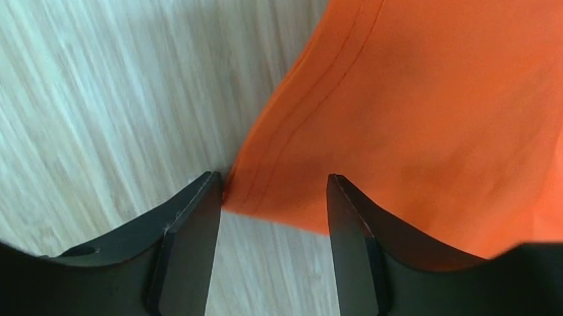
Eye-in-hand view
Prompt: Relative to the hand, does the orange cloth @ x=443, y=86 fall on the left or right?
Response: right

Prompt: Give the along-axis distance from the fingertip plane to the orange cloth. (in m) Digits only.
Response: 0.018

